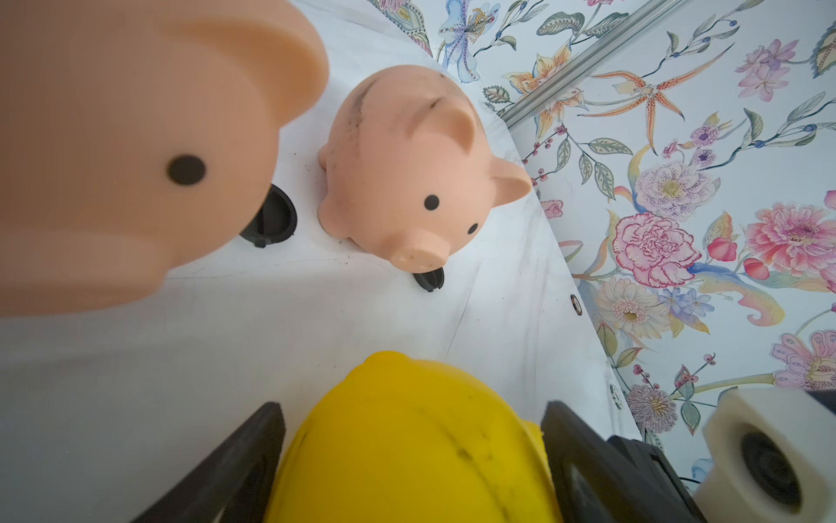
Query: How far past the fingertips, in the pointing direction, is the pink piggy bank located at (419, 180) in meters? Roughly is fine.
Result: 0.08
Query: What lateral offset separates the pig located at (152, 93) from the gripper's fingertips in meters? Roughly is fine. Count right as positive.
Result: -0.05
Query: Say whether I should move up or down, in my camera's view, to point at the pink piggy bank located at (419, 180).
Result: up
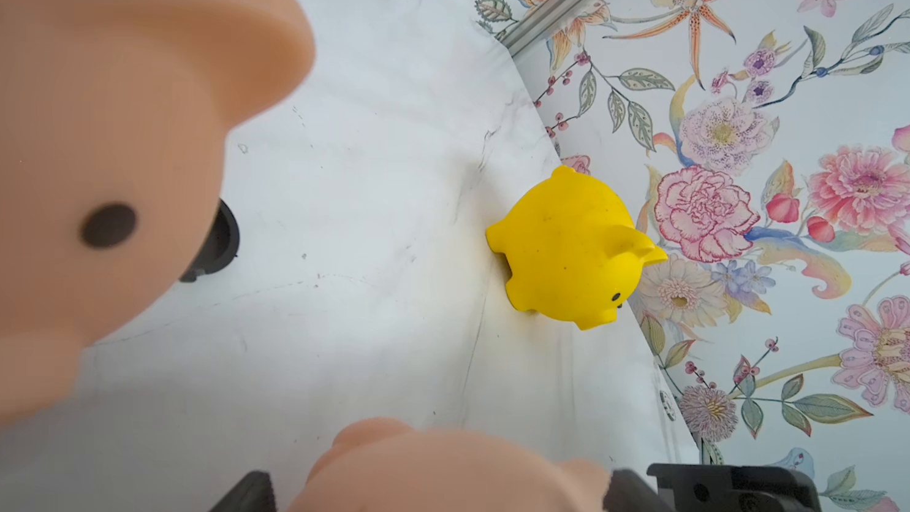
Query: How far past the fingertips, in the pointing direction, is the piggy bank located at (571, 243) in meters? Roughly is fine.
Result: 0.21
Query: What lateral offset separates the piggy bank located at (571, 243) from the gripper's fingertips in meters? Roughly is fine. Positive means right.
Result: 0.09
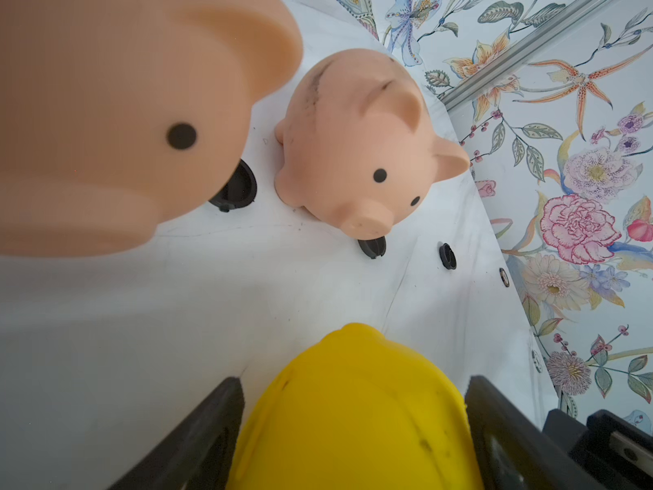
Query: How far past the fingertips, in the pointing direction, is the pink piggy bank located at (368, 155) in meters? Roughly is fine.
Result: 0.09
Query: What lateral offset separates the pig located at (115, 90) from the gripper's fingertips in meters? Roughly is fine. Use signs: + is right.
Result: -0.05
